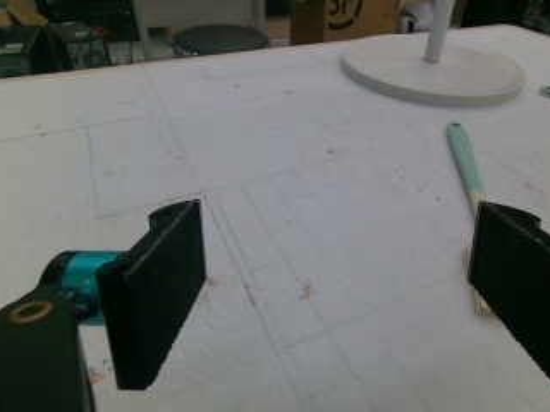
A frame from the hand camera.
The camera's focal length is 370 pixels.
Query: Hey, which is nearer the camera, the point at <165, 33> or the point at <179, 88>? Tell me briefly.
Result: The point at <179, 88> is in front.
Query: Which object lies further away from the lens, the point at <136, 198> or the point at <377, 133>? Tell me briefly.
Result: It would be the point at <377, 133>.
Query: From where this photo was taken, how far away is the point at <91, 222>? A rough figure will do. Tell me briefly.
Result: Estimated at 24 cm.
